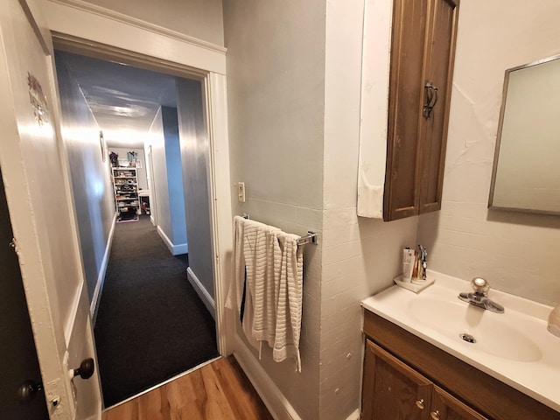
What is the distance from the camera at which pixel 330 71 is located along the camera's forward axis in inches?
31.4

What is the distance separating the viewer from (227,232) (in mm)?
1551

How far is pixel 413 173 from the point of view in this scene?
0.95 m

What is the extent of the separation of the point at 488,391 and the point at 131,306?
9.17 ft

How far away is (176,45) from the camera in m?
1.22

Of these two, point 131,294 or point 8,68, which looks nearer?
point 8,68

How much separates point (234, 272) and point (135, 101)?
3.24 m

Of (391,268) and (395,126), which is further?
(391,268)

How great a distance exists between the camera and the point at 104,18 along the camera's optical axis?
1.04 meters

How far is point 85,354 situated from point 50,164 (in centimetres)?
80

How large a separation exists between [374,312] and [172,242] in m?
3.67

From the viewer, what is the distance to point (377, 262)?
1.12 metres

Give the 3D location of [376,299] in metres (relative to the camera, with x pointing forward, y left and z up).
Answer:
(1.09, -0.47, -0.44)

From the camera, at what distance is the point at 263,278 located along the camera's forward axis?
3.50 feet

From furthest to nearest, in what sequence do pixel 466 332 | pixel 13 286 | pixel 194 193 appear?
pixel 194 193 > pixel 466 332 > pixel 13 286

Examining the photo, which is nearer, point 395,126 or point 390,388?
point 395,126

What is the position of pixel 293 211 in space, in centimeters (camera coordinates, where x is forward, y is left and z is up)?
(101, -6, -1)

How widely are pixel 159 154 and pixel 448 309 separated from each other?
15.1 feet

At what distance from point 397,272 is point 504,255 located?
0.45 m

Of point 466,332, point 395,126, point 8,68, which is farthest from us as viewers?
point 466,332

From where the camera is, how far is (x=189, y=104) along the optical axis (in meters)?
2.23

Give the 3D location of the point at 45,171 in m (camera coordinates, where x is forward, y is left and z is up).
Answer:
(0.67, 0.70, 0.11)

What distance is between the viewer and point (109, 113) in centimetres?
385
